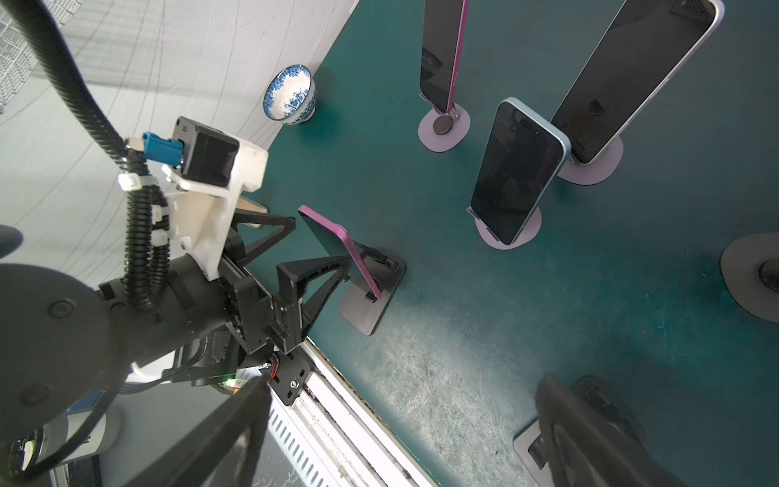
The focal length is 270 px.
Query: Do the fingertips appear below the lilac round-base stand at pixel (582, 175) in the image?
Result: Yes.
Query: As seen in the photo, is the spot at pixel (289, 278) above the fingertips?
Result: Yes.
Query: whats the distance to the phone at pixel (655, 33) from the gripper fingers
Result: I estimate 32.1 centimeters.
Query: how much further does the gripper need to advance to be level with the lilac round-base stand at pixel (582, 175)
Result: I'd say 29.5 centimeters.
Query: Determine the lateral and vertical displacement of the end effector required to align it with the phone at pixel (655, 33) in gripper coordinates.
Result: It's 20.8 centimeters to the right and 12.8 centimeters up in the gripper's frame.
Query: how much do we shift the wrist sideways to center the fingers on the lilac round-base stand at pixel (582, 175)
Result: Something like 23.8 centimeters to the right.
